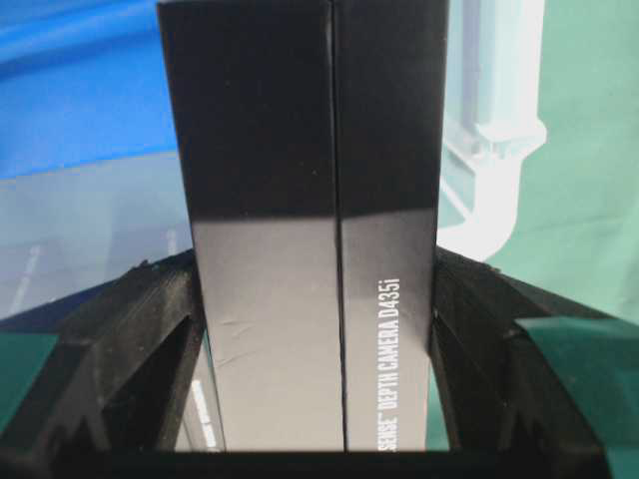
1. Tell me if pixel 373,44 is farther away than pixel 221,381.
no
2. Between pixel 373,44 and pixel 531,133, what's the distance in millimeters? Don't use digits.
one hundred sixty-one millimetres
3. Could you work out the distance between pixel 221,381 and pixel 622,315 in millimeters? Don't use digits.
four hundred ninety-five millimetres
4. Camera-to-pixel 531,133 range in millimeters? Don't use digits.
two hundred sixty-two millimetres
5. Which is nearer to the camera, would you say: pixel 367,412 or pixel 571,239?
pixel 367,412
